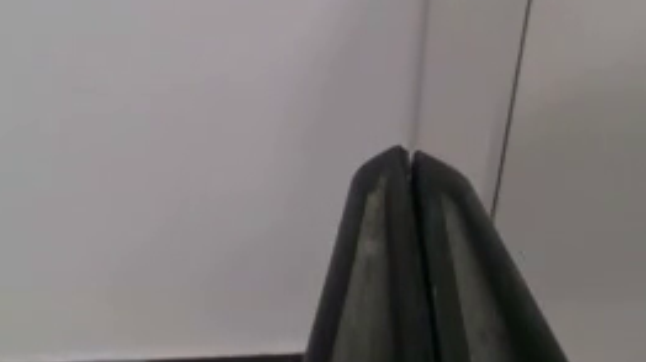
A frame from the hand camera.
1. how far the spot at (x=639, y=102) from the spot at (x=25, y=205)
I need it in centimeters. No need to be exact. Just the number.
58
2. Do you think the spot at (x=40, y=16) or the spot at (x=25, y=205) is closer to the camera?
spot at (x=40, y=16)
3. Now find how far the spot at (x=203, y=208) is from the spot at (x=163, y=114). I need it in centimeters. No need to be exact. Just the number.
12
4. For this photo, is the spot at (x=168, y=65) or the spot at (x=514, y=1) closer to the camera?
spot at (x=514, y=1)
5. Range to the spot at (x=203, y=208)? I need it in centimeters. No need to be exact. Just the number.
81
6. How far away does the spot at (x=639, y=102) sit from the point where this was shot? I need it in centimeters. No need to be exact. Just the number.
48
